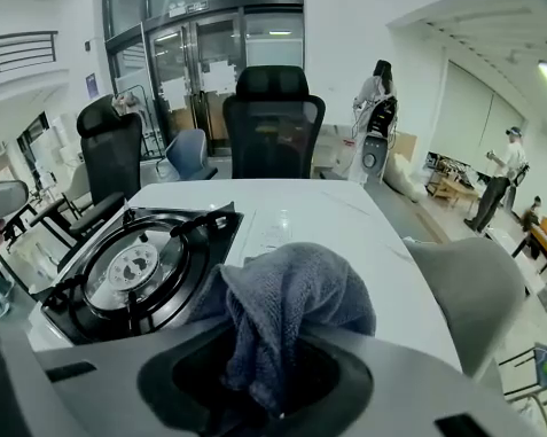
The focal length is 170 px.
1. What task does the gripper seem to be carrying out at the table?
Wiping with a cloth
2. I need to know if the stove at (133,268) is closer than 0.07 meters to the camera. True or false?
false
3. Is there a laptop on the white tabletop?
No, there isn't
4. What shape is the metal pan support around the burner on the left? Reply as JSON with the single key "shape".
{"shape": "round"}
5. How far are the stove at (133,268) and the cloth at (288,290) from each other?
approx. 0.19 meters
